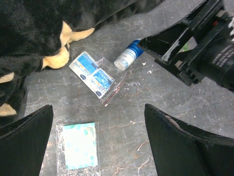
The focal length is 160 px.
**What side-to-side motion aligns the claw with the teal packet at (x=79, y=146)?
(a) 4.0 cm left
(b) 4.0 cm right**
a

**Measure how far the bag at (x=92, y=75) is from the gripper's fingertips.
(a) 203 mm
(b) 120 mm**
a

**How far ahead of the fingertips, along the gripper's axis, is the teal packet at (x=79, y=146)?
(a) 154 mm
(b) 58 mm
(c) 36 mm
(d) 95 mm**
c

